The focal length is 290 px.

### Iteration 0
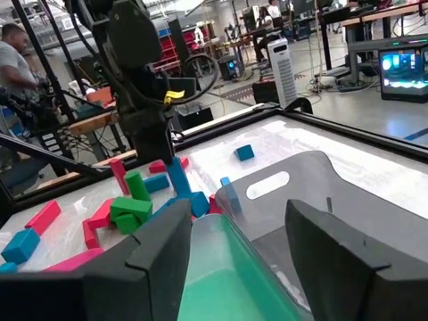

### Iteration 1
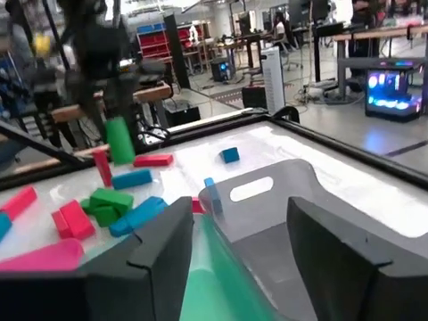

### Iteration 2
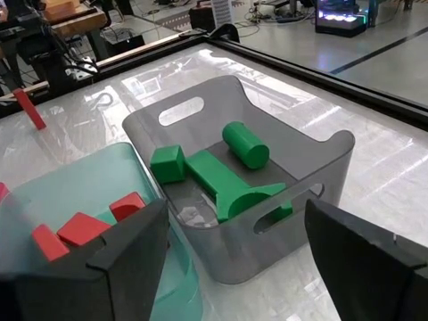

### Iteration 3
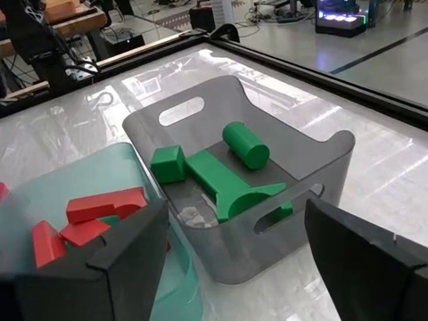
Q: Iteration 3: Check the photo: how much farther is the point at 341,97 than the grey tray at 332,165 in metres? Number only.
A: 0.21
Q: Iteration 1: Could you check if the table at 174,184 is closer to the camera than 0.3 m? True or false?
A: False.
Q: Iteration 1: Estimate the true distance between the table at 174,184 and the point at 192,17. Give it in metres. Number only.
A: 4.24
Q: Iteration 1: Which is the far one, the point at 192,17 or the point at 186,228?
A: point at 192,17
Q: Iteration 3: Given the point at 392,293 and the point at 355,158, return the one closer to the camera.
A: point at 392,293
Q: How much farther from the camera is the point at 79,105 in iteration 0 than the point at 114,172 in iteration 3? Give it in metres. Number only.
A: 1.79
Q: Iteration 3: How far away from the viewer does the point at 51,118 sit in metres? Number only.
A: 0.57
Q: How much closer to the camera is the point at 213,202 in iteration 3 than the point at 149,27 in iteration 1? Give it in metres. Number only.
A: 3.61
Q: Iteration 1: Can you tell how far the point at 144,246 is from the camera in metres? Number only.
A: 0.07
